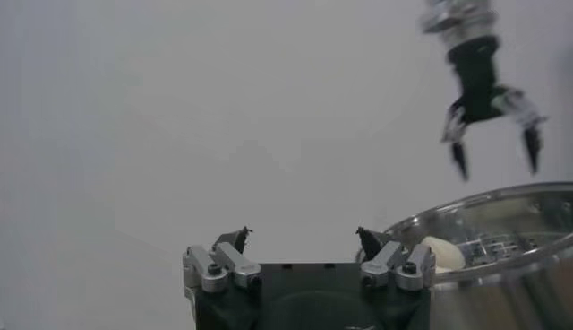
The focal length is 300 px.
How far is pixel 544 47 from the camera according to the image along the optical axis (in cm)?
77.8

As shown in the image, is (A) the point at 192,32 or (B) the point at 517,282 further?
(A) the point at 192,32

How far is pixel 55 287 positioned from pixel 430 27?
87.0 centimetres

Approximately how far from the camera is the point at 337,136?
0.700 m

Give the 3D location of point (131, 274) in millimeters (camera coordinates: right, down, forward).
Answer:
(-346, 239, 645)

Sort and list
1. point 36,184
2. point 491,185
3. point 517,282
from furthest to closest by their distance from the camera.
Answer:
point 491,185
point 36,184
point 517,282

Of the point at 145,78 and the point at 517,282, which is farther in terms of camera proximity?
the point at 145,78

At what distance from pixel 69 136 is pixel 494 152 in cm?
100.9

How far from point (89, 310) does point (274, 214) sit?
1.477 ft

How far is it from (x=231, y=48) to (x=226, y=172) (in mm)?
290

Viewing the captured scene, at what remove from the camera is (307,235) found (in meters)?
0.680

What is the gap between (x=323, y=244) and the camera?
0.682 meters

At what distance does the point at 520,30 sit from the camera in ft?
2.539

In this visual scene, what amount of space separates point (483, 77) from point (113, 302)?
0.814 m

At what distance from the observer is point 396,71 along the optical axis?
2.382ft

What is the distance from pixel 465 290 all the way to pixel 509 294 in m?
0.035

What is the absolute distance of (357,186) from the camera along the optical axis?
0.696 metres

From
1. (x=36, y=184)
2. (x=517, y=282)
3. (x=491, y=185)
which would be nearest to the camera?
(x=517, y=282)

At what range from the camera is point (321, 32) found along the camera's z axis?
71.3cm

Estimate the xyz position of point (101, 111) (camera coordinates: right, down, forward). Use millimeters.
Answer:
(-417, -122, 654)

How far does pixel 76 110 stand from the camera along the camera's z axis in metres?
0.649

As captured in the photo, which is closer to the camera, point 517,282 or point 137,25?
point 517,282

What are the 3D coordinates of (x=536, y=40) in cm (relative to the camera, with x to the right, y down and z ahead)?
(66.2, -33.3, 77.6)
